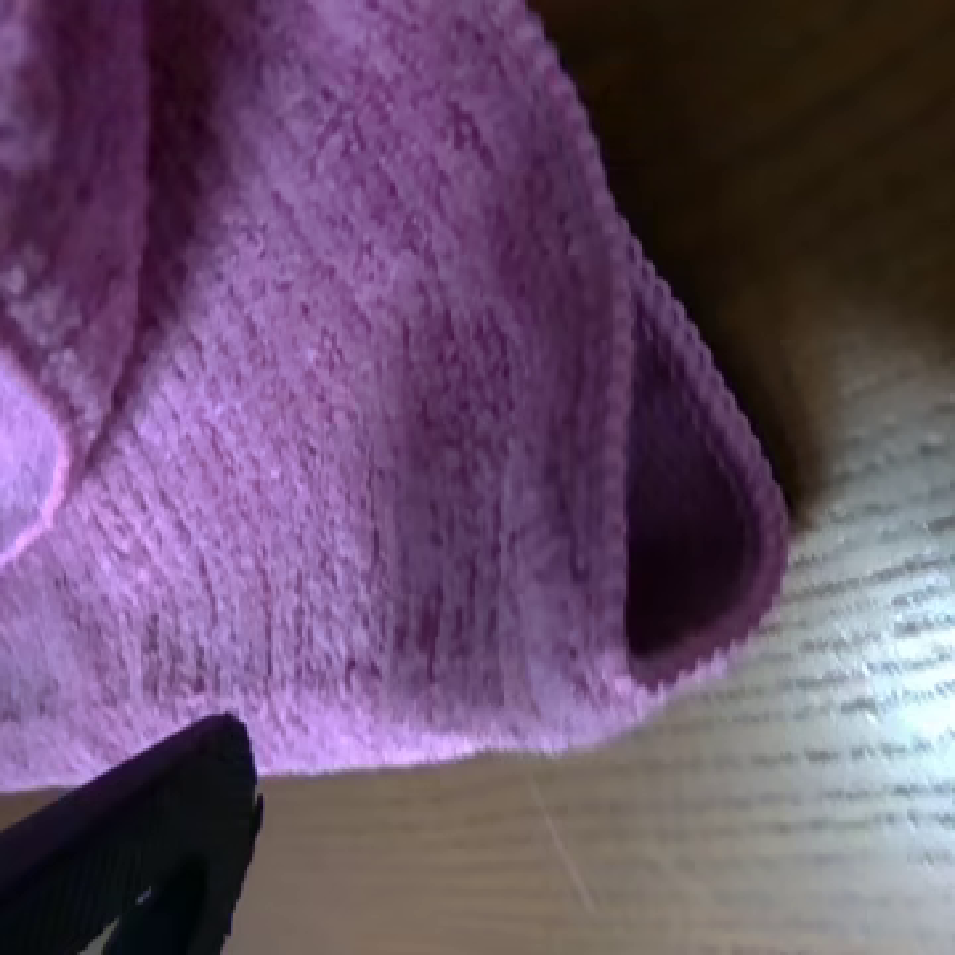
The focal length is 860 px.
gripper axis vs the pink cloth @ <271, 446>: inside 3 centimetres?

No.

